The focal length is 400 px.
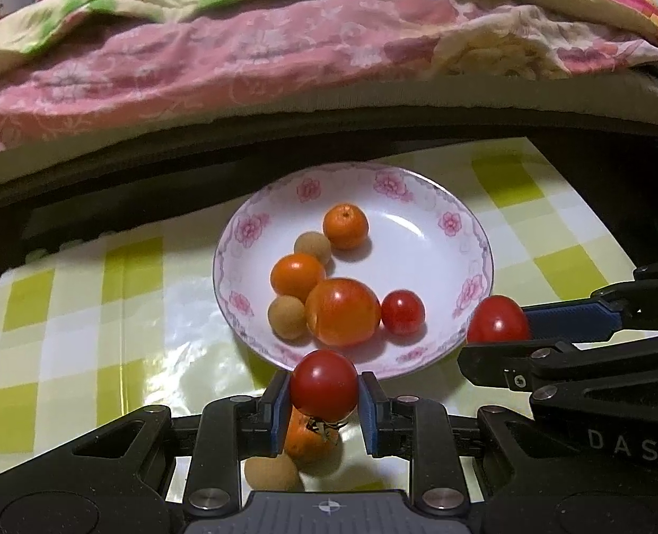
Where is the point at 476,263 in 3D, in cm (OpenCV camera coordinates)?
(9.9, -0.3, 25.4)

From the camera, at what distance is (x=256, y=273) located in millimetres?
278

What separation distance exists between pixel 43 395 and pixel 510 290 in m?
0.358

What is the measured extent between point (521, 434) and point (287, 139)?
308 mm

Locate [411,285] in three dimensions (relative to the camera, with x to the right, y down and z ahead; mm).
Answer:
(58, 13, 274)

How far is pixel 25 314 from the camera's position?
10.78 inches

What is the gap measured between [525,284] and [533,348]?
171mm

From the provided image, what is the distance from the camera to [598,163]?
38.1 cm

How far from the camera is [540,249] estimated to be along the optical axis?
11.68 inches

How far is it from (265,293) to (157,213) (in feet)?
0.508

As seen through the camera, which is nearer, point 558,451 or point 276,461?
point 558,451

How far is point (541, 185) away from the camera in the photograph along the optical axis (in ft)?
1.113

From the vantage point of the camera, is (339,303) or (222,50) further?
(222,50)

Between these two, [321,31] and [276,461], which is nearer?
[276,461]

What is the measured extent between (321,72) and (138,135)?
6.43 inches

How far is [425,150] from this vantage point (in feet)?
1.107

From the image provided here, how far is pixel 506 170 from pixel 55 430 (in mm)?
438

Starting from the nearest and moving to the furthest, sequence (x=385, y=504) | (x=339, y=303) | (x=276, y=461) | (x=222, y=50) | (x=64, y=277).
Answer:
(x=385, y=504) → (x=276, y=461) → (x=339, y=303) → (x=222, y=50) → (x=64, y=277)

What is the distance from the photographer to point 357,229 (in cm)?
28.3

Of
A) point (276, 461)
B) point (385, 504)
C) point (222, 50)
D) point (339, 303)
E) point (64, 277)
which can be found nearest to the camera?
point (385, 504)

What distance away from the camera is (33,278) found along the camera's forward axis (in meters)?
0.299

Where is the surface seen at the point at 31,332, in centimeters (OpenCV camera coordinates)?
(-25.1, 5.1, 26.2)

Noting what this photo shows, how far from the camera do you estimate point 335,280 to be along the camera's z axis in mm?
231
